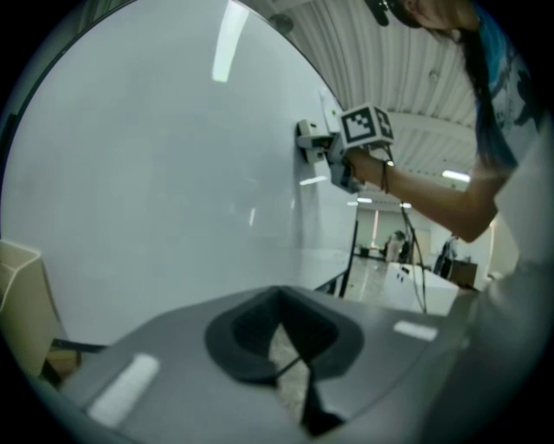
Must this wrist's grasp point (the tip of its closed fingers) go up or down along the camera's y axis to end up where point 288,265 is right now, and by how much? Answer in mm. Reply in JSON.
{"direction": "down", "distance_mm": 58}

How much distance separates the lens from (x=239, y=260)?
223 mm

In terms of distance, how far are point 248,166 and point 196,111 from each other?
123 mm

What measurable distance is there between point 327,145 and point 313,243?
27.4 centimetres

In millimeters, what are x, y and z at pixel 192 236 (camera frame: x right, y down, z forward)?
(-123, 21, 167)

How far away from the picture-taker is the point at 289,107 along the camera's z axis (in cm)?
27.0

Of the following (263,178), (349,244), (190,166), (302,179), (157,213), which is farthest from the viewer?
(349,244)

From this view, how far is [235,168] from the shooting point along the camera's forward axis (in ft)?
0.66

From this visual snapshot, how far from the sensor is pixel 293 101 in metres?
0.28

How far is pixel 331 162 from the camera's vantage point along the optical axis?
26.2 centimetres

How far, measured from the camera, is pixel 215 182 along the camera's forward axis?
18.3 cm

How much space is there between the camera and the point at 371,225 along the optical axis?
488.6 centimetres

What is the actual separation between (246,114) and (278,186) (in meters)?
0.16

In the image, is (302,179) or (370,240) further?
(370,240)

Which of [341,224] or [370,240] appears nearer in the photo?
[341,224]

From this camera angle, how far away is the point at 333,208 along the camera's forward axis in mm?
481

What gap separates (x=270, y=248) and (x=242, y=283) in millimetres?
89

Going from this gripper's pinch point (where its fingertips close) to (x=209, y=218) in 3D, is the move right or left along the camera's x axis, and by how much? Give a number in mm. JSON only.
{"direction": "left", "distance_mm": 111}

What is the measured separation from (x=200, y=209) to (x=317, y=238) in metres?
0.34

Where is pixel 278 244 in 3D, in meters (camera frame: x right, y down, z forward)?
(0.000, 0.050, 0.285)

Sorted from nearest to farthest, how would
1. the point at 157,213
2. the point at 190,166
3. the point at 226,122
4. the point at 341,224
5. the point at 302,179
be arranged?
1. the point at 157,213
2. the point at 190,166
3. the point at 226,122
4. the point at 302,179
5. the point at 341,224

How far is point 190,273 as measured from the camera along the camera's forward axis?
16.6 centimetres

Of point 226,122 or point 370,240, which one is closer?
point 226,122

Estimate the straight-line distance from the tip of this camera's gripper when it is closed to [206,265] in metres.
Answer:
0.14

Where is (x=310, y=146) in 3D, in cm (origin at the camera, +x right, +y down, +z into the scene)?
(6.9, -16.3, 25.5)

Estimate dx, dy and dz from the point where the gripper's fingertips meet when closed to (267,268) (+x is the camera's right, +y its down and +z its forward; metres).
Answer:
(-0.031, 0.047, 0.162)

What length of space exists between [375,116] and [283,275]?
365mm
